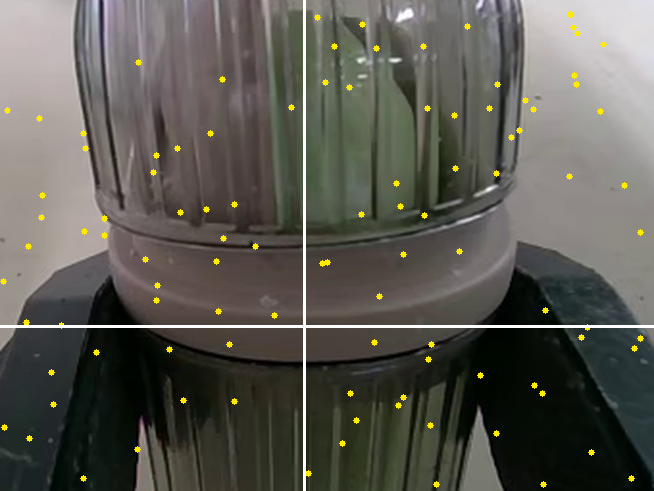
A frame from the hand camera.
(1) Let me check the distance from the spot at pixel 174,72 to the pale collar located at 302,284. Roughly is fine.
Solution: 2 cm
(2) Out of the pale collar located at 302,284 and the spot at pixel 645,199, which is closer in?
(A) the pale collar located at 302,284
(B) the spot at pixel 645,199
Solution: (A) the pale collar located at 302,284
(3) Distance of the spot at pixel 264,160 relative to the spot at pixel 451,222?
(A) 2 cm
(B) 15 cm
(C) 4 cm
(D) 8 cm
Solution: (A) 2 cm
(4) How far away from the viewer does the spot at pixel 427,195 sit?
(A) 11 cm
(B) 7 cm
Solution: (B) 7 cm
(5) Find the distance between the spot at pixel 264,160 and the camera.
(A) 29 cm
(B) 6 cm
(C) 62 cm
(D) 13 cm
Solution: (B) 6 cm
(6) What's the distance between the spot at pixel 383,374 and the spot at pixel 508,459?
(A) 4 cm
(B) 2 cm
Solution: (B) 2 cm
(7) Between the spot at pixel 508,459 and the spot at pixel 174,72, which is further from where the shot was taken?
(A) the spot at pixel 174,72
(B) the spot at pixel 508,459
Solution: (B) the spot at pixel 508,459
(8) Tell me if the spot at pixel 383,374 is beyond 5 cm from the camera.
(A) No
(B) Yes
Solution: (B) Yes
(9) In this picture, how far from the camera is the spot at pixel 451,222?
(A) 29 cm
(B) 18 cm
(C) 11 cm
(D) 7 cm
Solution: (D) 7 cm
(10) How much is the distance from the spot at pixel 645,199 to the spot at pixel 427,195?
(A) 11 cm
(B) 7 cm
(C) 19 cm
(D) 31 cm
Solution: (C) 19 cm
